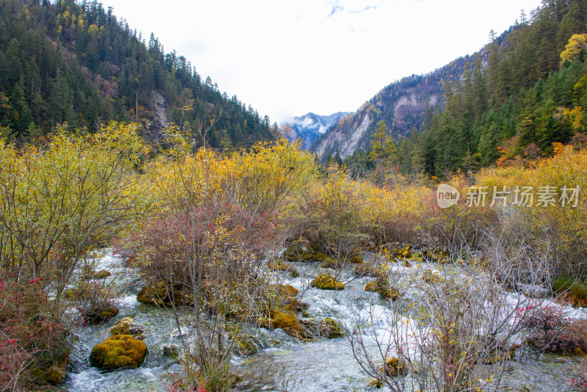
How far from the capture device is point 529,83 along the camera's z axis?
55624 mm

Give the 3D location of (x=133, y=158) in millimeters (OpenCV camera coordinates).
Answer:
(-4570, -1077, 8923)

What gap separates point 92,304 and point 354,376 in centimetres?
733

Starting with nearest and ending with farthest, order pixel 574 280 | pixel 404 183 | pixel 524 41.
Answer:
1. pixel 574 280
2. pixel 404 183
3. pixel 524 41

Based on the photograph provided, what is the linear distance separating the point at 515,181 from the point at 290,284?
57.4 ft

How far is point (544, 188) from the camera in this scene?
14394 millimetres

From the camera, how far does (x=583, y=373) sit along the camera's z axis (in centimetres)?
579

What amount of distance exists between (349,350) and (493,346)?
3918mm

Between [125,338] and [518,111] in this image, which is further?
[518,111]

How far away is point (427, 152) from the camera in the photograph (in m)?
58.5

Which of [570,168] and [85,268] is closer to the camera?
[85,268]

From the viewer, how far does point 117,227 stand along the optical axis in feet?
27.0

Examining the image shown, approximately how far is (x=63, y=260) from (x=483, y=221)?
19.4 meters

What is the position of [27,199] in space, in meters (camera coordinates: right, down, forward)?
(-5.99, 0.09, 7.05)

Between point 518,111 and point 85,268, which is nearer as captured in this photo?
point 85,268

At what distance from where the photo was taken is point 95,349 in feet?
23.2

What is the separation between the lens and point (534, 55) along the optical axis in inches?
2237

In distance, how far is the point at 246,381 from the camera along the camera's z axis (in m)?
6.46

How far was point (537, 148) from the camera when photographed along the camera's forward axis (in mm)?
35677

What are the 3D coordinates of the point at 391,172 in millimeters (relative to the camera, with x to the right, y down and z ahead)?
(16082, -3862, 50804)

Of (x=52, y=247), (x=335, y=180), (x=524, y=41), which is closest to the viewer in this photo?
(x=52, y=247)

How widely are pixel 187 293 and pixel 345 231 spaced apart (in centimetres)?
871

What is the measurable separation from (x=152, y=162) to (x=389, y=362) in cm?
862
